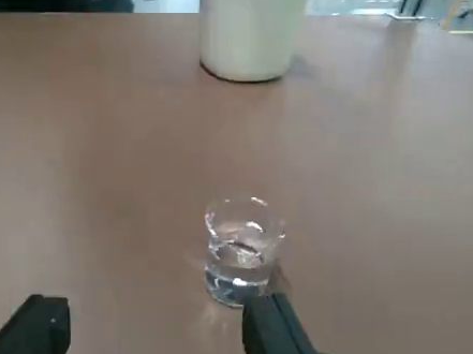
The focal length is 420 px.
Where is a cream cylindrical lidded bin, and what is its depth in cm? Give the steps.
Pixel: (253, 16)
Endpoints: (201, 16), (302, 21)
Size in pixels = √((302 − 201)² + (21 − 16)²) = 101 px
Real size ≈ 12.9 cm
Distance from the camera = focal length × real size / size in pixels = 420 × 12.9 / 101 = 53.6 cm
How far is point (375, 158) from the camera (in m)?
0.43
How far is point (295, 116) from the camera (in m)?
0.49
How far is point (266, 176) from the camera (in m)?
0.40
